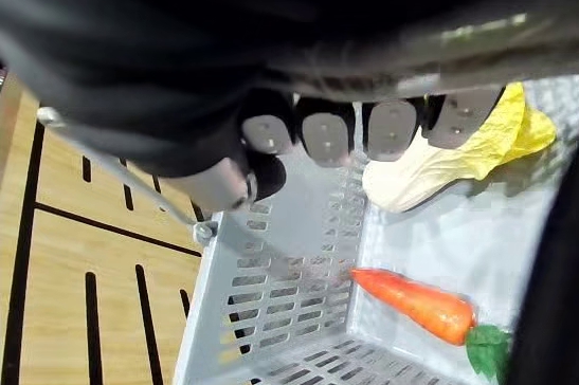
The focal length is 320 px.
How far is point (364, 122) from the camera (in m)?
0.09
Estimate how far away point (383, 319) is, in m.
0.34
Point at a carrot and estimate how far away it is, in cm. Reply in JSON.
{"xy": [446, 315], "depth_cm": 27.7}
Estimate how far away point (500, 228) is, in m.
0.29
